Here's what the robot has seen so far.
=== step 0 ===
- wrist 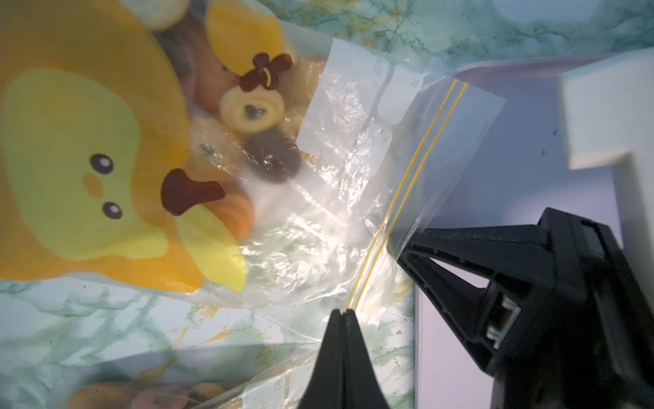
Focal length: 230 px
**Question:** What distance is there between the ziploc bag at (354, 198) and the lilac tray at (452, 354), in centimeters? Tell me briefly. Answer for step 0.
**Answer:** About 17.2 cm.

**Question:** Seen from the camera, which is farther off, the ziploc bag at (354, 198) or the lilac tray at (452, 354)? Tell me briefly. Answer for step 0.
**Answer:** The lilac tray is further.

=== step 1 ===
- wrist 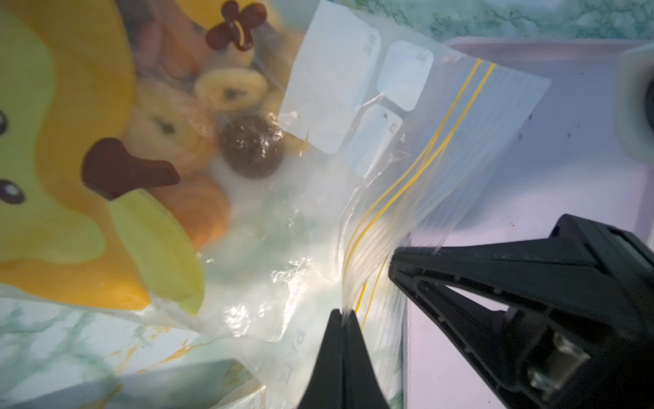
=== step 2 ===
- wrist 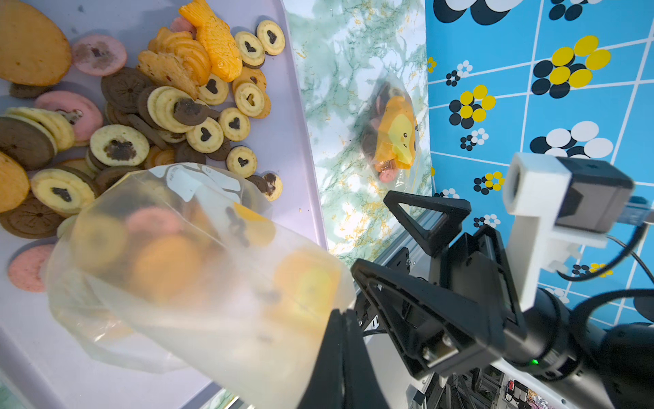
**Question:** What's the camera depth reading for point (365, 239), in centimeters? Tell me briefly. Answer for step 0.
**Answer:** That's 15.9 cm.

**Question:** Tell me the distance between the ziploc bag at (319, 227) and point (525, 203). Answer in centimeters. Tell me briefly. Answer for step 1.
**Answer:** Around 17.0 cm.

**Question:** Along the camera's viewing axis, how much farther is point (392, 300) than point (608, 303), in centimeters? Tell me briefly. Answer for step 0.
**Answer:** About 9.6 cm further away.

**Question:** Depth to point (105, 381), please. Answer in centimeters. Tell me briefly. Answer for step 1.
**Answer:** Estimated at 12.9 cm.

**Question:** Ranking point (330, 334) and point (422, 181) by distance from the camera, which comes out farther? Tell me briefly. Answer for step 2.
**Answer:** My answer is point (422, 181).

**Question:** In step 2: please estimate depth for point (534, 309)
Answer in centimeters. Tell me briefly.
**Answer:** Roughly 15.8 cm from the viewpoint.

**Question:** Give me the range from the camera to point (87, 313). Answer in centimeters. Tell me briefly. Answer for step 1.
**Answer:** Roughly 12.0 cm from the viewpoint.

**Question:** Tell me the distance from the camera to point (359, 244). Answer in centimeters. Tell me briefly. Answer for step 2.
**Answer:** It's about 42.0 cm away.

